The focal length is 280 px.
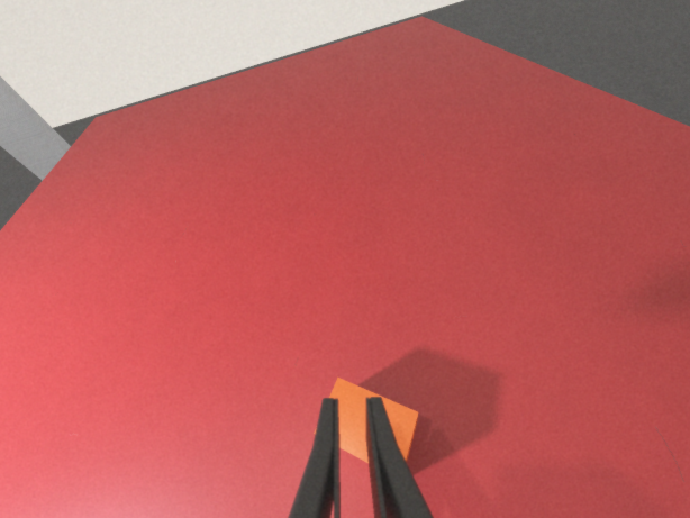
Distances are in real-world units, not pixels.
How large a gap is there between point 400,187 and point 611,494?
0.285 metres

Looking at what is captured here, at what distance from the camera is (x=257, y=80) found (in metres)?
0.674

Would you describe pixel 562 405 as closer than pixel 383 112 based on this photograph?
Yes

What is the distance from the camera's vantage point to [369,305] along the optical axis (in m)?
0.239

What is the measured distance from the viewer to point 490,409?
0.178 meters

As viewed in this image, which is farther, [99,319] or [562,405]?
[99,319]

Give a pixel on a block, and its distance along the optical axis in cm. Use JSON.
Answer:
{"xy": [356, 419], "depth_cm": 15.6}

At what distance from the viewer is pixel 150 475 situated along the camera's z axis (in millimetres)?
186

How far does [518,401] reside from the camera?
0.583 ft

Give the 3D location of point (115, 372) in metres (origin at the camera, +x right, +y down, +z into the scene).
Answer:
(-0.203, 0.100, 0.241)

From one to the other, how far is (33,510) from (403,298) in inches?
11.92

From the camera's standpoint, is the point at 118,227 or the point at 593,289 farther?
the point at 118,227

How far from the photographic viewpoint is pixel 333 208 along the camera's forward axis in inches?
12.87

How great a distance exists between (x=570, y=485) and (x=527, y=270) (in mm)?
143

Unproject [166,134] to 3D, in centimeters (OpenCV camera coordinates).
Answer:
(-36.5, -25.6, 56.6)

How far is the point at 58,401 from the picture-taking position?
9.17 inches

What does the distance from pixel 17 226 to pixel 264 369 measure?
53.3 centimetres

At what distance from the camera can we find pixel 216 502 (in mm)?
171
